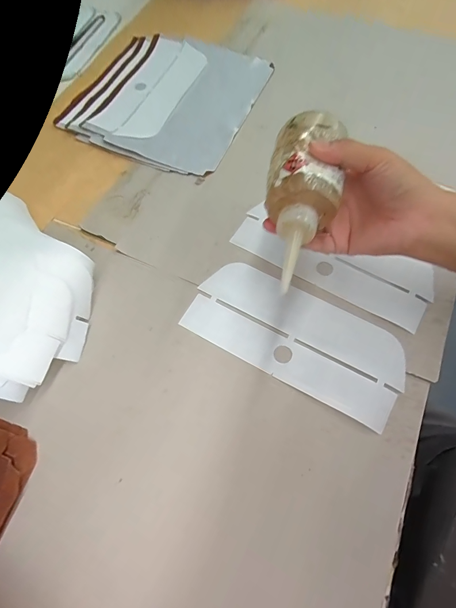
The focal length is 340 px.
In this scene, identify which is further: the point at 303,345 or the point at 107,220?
the point at 107,220

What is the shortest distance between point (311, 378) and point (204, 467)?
0.129 metres

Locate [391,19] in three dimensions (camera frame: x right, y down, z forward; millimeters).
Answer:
(317, -552, 671)

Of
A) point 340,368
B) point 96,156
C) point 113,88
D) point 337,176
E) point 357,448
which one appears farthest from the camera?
point 113,88

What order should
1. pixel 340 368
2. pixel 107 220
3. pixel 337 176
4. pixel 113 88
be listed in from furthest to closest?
pixel 113 88 > pixel 107 220 > pixel 340 368 > pixel 337 176

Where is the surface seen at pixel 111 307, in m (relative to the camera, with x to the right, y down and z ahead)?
(-0.125, 0.004, 0.362)

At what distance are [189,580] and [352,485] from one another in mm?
155

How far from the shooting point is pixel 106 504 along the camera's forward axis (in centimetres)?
27.8

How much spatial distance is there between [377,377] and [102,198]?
380mm

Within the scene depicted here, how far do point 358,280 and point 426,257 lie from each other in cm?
9.1

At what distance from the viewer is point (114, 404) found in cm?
31.7

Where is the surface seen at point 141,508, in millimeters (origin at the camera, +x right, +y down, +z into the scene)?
(-74, 175, 282)

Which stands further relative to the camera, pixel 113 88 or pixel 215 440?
pixel 113 88

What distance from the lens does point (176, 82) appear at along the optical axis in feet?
1.682

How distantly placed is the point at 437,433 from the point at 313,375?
0.215 meters

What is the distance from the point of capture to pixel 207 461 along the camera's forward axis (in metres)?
0.303

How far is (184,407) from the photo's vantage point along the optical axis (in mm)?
318

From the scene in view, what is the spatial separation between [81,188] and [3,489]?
344 millimetres

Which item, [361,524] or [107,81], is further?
[107,81]

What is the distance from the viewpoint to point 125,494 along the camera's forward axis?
0.284 m

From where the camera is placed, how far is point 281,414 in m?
0.313

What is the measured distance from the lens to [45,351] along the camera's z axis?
12.41 inches

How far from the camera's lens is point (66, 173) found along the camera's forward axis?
1.471 ft
